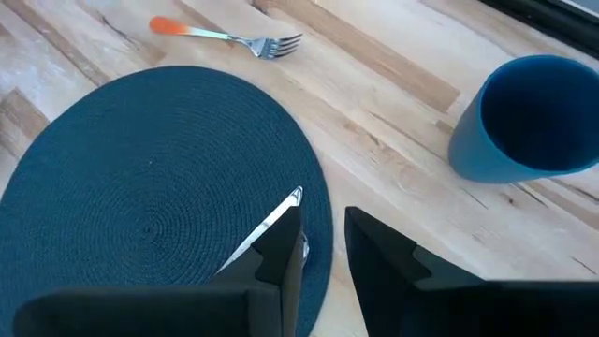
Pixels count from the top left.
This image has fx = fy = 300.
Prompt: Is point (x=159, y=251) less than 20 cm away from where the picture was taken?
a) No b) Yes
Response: a

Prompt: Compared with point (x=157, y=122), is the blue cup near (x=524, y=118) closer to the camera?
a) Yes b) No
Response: a

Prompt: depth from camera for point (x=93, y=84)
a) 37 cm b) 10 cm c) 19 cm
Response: a

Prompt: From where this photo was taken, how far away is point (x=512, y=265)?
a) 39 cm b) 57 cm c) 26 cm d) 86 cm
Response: c

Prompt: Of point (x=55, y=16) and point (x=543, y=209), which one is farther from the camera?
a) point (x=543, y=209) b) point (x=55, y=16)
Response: b

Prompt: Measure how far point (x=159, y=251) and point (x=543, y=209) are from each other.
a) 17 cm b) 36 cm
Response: b

